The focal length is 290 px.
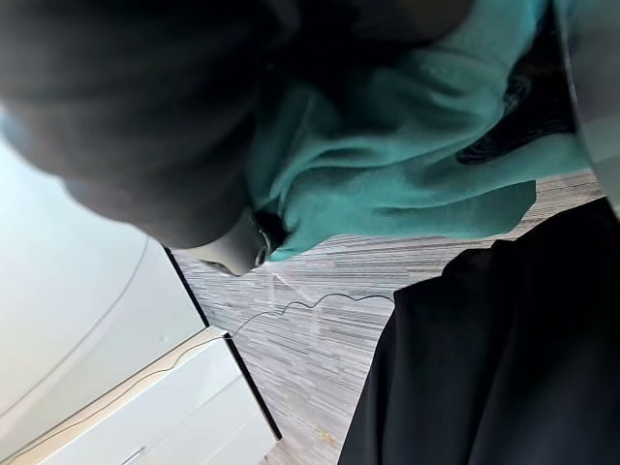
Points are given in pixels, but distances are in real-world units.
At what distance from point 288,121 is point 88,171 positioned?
0.051 m

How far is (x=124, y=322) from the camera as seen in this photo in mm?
1835

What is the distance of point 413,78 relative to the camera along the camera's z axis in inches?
3.03

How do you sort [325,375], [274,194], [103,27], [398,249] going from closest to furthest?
[103,27], [274,194], [398,249], [325,375]

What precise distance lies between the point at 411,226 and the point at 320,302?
1294 mm

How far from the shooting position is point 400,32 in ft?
0.230

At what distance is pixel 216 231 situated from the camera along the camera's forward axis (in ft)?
0.303

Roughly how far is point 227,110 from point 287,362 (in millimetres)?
1853

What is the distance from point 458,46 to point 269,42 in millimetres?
46

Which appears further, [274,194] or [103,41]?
[274,194]

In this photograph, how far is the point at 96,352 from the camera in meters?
1.733

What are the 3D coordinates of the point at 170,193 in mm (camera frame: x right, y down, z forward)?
(-34, -13, 75)

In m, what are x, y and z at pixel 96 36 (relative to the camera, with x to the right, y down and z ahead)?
(-0.034, -0.034, 0.047)

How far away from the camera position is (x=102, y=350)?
175.4 centimetres

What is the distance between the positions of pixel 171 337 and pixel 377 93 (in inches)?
87.59

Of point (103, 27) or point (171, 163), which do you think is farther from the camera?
point (171, 163)

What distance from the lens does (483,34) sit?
85mm

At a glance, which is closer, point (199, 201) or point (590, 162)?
point (199, 201)

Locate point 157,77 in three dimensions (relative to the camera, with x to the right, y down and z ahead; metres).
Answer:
(-0.028, -0.032, 0.056)

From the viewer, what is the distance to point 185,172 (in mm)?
73

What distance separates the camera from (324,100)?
8.1 cm

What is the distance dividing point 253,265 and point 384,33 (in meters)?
0.083

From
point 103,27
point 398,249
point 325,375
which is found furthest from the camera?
point 325,375
